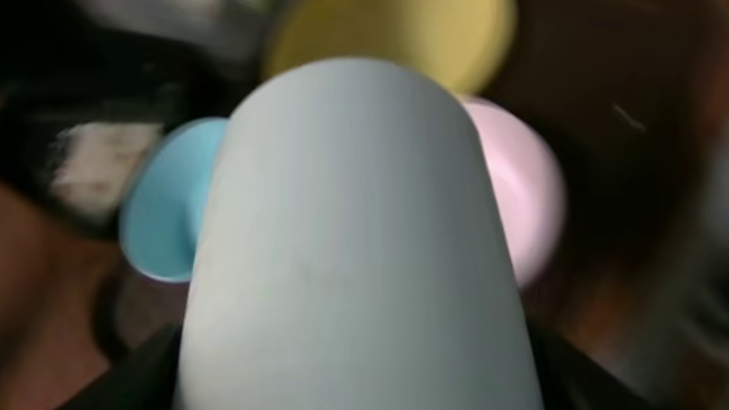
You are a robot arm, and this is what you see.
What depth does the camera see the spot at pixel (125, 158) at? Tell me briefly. Around 43.0 cm.
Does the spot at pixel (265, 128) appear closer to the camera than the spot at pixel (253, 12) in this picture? yes
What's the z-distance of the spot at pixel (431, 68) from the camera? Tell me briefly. Somewhere near 33.9 cm.
